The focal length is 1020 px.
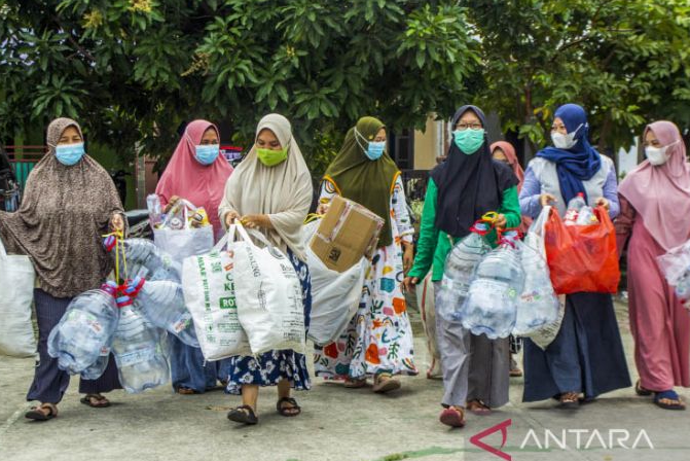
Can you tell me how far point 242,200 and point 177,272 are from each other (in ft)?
2.28

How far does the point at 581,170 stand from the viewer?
616 cm

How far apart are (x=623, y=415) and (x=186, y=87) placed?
4.97 m

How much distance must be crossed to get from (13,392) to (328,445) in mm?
2456

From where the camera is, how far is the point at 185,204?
21.5 feet

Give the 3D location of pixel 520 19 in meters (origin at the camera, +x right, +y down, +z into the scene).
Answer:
(1.67, -2.01, 9.72)

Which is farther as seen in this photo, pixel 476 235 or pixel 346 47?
pixel 346 47

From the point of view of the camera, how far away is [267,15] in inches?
325

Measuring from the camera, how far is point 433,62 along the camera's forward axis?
330 inches

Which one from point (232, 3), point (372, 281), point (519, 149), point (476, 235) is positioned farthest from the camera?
point (519, 149)

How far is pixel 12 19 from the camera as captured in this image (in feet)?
29.5

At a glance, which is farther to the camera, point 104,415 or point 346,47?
point 346,47

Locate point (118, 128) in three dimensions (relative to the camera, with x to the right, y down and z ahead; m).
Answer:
(-2.37, -1.07, 10.73)

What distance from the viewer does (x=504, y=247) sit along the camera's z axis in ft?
18.6

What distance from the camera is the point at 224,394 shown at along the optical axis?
21.6 ft

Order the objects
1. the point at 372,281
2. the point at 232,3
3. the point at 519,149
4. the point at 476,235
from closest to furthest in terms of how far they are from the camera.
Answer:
the point at 476,235 < the point at 372,281 < the point at 232,3 < the point at 519,149

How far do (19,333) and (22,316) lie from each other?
10cm

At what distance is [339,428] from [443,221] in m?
1.32

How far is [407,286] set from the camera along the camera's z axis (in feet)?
20.1

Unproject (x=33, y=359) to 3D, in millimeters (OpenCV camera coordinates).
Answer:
(-2388, 989, 7860)

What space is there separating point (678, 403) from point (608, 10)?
554 cm

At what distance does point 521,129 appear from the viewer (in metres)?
10.0
